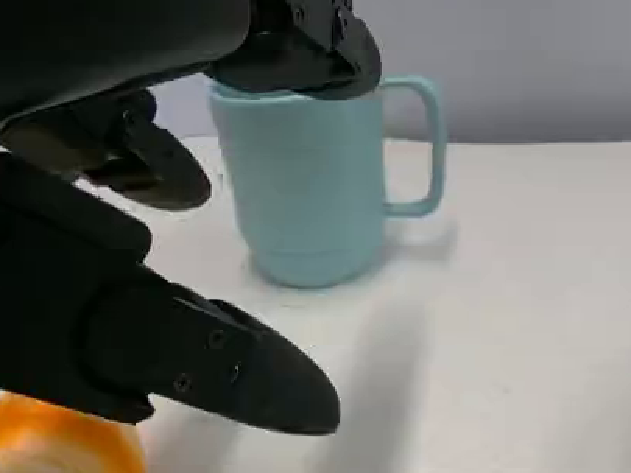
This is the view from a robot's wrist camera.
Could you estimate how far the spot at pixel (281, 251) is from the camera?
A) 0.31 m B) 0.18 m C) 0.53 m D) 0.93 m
A
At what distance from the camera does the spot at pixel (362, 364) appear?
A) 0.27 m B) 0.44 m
A
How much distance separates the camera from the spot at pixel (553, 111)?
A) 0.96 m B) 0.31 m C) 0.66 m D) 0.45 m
D
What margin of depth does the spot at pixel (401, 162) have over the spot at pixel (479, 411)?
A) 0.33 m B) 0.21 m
B
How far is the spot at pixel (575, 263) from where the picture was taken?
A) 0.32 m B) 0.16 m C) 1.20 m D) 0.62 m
A
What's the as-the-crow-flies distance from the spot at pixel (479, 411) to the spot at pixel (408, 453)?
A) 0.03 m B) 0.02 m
A
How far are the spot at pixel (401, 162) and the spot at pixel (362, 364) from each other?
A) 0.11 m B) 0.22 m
B
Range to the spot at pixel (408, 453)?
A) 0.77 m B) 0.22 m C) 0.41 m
B
